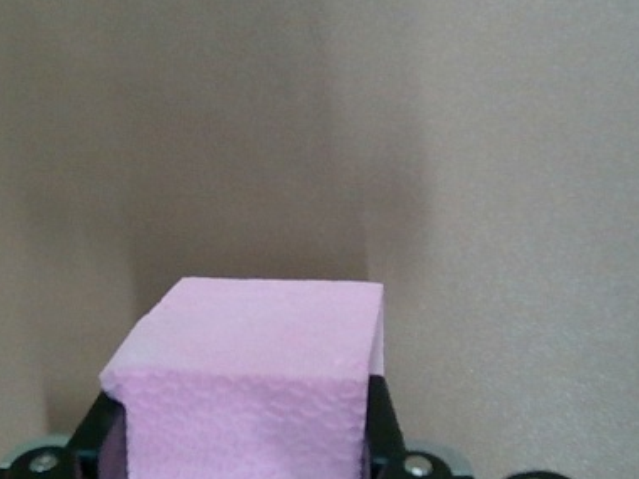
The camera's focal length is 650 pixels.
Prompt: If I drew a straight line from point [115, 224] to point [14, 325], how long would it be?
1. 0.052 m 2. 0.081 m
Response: 1

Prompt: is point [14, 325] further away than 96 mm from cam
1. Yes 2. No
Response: 1

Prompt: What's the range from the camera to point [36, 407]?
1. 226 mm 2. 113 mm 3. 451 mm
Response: 1

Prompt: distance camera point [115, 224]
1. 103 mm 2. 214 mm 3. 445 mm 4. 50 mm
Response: 2

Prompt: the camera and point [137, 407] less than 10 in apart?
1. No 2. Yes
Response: 2

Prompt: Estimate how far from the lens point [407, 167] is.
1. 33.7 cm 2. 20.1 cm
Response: 2

